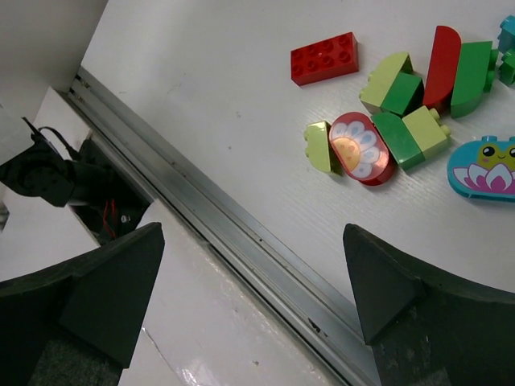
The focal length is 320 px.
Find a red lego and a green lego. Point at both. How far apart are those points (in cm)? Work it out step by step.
Red lego: at (331, 58), depth ≈ 29.2 cm
Green lego: at (478, 58), depth ≈ 22.3 cm
Difference across the image ≈ 9.5 cm
Depth difference = 29.2 − 22.3 = 6.9 cm
Distance = √(difference across the image² + depth difference²) = √(9.5² + 6.9²) = 11.7 cm
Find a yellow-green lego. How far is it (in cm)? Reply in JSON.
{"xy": [381, 78], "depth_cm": 25.7}
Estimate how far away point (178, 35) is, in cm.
44.3
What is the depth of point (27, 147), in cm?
34.4
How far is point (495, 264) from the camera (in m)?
0.229
